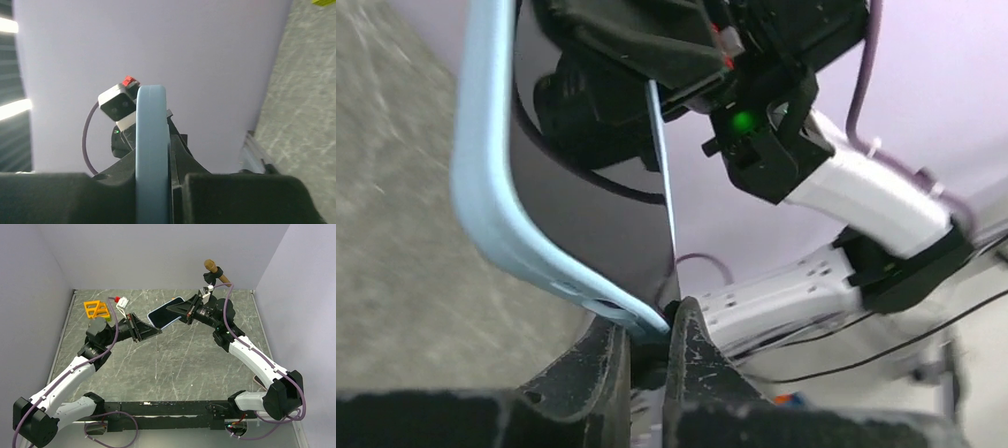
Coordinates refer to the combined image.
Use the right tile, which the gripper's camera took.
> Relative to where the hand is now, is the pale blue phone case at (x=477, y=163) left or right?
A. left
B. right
A
